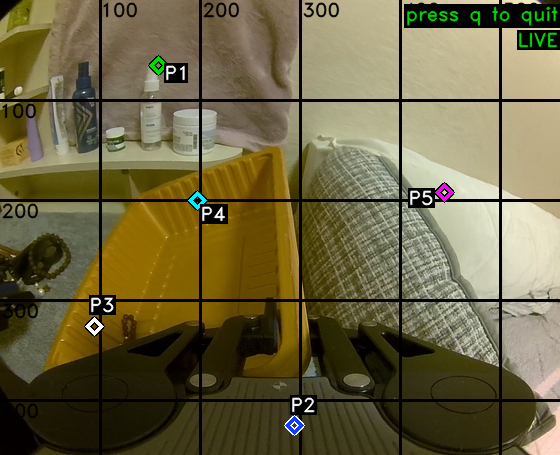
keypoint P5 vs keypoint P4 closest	keypoint P4
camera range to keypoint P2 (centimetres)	4.2
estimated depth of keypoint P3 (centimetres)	16.1
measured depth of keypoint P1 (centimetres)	29.0
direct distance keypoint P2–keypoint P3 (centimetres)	19.4
